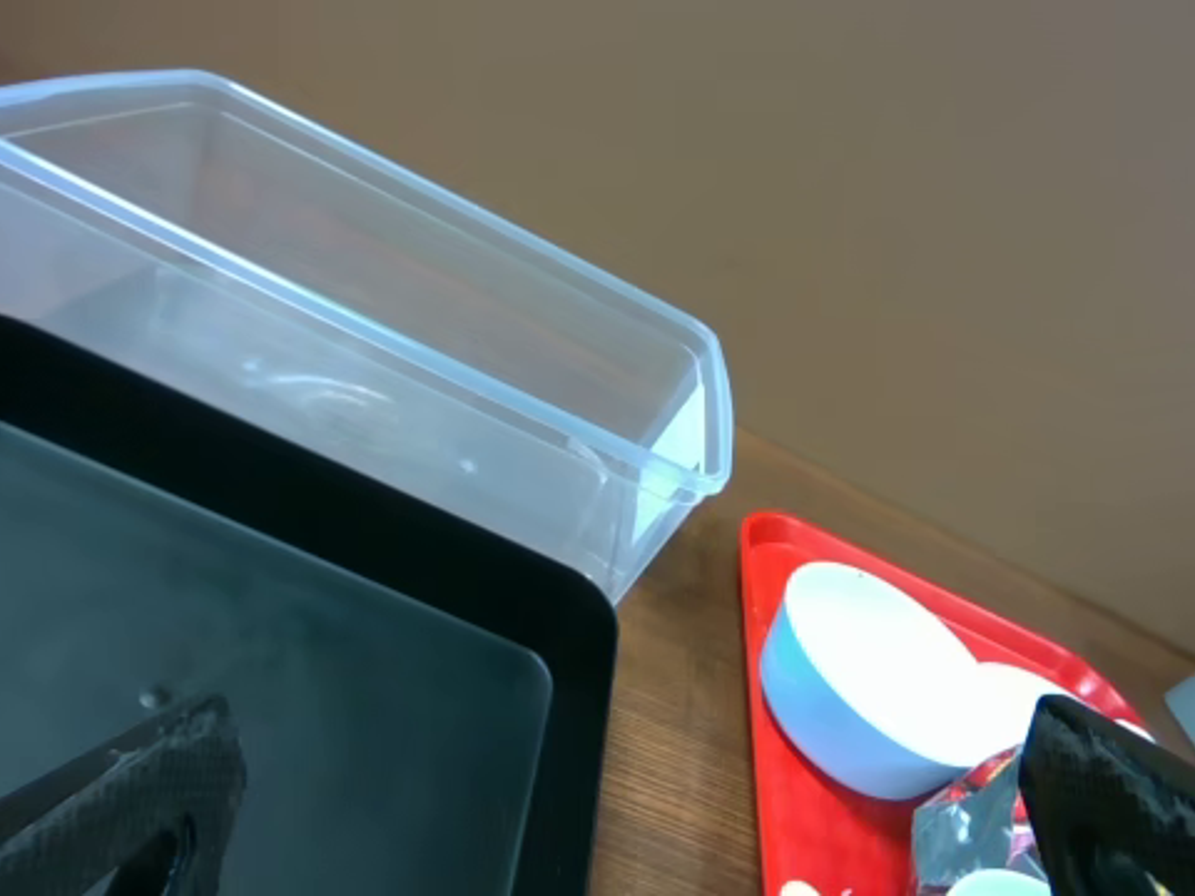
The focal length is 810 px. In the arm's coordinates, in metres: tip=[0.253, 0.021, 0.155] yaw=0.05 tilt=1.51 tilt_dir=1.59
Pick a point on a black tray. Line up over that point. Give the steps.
Black tray: at (115, 558)
Where the gripper would land: below the image
Error right in the image: about -0.117 m
Error up in the image: about 0.155 m
Image right, in the arm's axes = (cos(yaw), sin(yaw)) = (cos(0.05), sin(0.05)) = (0.999, 0.050)
Image up, in the arm's axes = (-sin(yaw), cos(yaw)) = (-0.050, 0.999)
Move = error right * image right + error up * image up = -0.117 * (0.999, 0.050) + 0.155 * (-0.050, 0.999) = (-0.125, 0.149) m
New position = tip + move = (0.253, 0.021) + (-0.125, 0.149) = (0.128, 0.170) m
Distance to move = sqrt((-0.125)^2 + 0.149^2) = 0.194 m
Lined up before moving (within 0.02 m)? 0.194 >= 0.02, so no
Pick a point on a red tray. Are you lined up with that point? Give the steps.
Red tray: at (832, 835)
Where the gripper would land: below the image
Error right in the image: about 0.175 m
Error up in the image: about 0.142 m
Image right, in the arm's axes = (cos(yaw), sin(yaw)) = (cos(0.05), sin(0.05)) = (0.999, 0.050)
Image up, in the arm's axes = (-sin(yaw), cos(yaw)) = (-0.050, 0.999)
Move = error right * image right + error up * image up = 0.175 * (0.999, 0.050) + 0.142 * (-0.050, 0.999) = (0.168, 0.151) m
New position = tip + move = (0.253, 0.021) + (0.168, 0.151) = (0.421, 0.172) m
Distance to move = sqrt(0.168^2 + 0.151^2) = 0.226 m
Lined up (within 0.02 m)? 0.226 >= 0.02, so no
